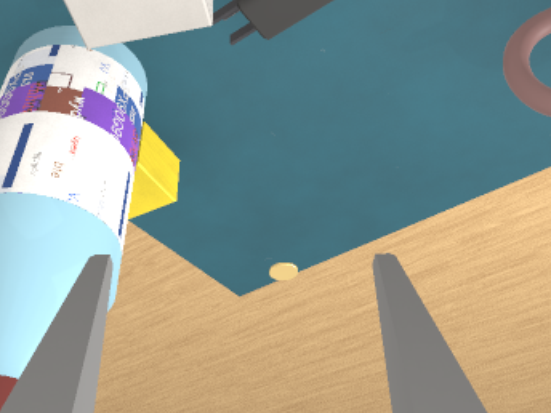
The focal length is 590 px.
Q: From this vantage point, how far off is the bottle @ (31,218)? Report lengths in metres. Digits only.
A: 0.191
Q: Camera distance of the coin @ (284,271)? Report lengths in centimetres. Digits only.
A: 41.9
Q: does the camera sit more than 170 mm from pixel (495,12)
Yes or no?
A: yes
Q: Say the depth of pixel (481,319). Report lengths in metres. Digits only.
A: 1.875
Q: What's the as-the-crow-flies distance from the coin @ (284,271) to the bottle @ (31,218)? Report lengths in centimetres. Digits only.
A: 24.7
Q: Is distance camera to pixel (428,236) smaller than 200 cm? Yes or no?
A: yes
